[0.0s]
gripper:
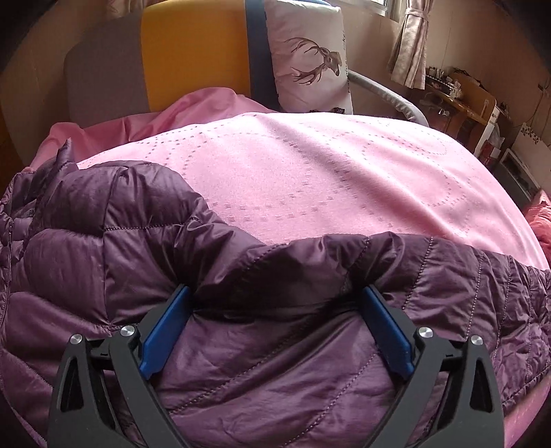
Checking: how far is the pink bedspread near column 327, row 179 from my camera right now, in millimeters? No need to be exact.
approximately 156 millimetres
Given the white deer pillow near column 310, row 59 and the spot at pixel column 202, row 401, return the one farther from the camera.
the white deer pillow near column 310, row 59
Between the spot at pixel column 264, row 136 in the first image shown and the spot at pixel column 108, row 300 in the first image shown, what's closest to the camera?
the spot at pixel column 108, row 300 in the first image shown
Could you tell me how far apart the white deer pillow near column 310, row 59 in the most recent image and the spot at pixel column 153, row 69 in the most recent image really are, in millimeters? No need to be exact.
approximately 536 millimetres
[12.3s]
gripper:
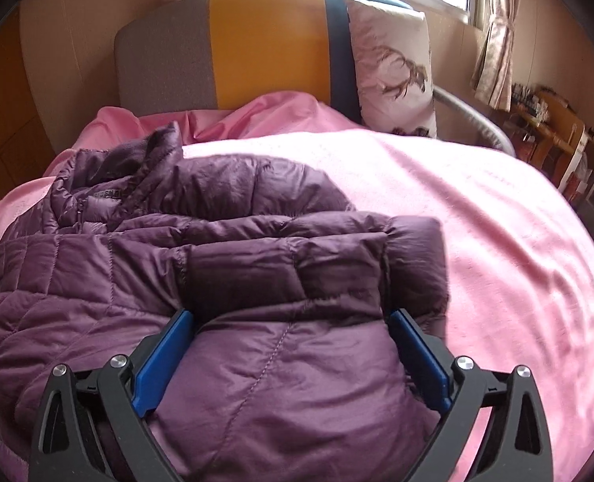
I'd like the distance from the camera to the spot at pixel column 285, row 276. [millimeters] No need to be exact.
approximately 104 millimetres
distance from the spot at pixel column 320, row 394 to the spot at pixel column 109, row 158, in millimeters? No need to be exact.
approximately 257 millimetres
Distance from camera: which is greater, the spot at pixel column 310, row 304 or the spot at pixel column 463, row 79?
the spot at pixel column 463, row 79
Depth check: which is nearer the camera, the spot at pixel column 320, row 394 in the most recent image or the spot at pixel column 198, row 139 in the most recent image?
the spot at pixel column 320, row 394 in the most recent image
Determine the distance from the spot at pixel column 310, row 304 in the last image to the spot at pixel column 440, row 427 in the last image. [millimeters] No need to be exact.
approximately 73 millimetres
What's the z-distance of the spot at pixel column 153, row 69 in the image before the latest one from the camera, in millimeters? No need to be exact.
approximately 477 millimetres
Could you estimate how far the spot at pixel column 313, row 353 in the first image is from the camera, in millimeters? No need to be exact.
approximately 85 millimetres
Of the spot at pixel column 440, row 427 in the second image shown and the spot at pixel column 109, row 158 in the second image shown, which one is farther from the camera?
the spot at pixel column 109, row 158 in the second image shown
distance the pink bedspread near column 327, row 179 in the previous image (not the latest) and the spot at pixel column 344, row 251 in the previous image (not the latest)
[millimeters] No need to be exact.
approximately 76 millimetres
